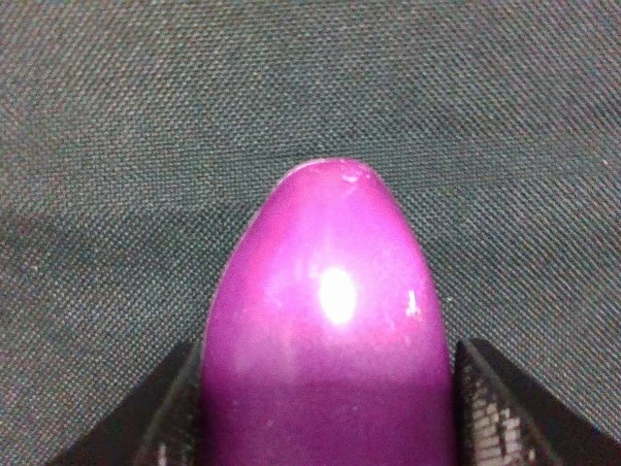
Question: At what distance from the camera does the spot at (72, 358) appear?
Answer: 19.9 cm

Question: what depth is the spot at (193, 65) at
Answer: 18.0 cm

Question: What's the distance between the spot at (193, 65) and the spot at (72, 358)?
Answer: 10.4 cm

